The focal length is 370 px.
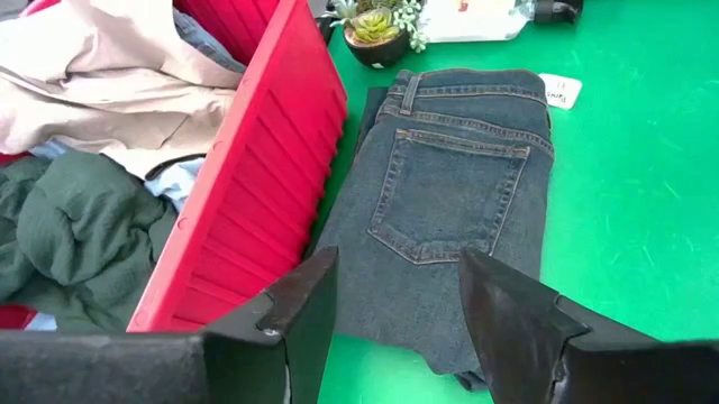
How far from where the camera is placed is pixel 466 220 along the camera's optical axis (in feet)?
1.19

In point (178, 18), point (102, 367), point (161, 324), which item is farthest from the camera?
point (178, 18)

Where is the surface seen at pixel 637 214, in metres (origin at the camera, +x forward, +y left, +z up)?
(0.366, -0.280, -0.009)

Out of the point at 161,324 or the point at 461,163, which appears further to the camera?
the point at 461,163

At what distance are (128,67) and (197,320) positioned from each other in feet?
1.19

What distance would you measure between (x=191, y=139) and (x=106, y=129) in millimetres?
105

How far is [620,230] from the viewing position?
364 mm

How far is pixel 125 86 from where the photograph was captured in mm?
447

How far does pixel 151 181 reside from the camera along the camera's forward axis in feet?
1.44

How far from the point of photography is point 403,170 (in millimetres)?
412

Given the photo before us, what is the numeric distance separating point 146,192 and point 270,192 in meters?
0.21

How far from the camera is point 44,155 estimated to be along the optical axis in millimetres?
470

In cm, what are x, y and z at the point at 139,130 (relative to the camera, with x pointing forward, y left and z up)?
(48.0, 29.7, 10.0)

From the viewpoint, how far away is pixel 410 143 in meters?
0.42

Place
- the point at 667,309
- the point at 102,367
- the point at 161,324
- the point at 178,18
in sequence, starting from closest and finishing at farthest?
the point at 102,367 < the point at 161,324 < the point at 667,309 < the point at 178,18

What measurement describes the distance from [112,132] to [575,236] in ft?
1.88

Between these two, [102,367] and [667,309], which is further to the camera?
[667,309]

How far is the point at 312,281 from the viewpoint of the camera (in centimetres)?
8.2

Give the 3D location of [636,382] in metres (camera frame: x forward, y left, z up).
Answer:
(0.046, -0.035, -0.023)

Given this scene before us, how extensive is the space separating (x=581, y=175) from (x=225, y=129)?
0.37m

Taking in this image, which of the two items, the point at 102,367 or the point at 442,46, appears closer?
the point at 102,367

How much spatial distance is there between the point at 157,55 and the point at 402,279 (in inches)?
16.25

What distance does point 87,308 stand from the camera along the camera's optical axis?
0.46 metres
